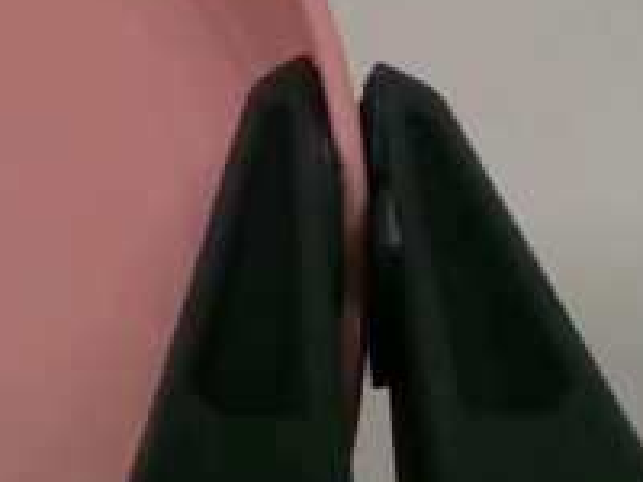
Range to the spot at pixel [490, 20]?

409 mm.

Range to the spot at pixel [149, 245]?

148 mm.

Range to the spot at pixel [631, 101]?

370 mm.

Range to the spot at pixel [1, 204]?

164 mm.

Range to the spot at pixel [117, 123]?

155 mm.

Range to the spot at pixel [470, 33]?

406 mm.

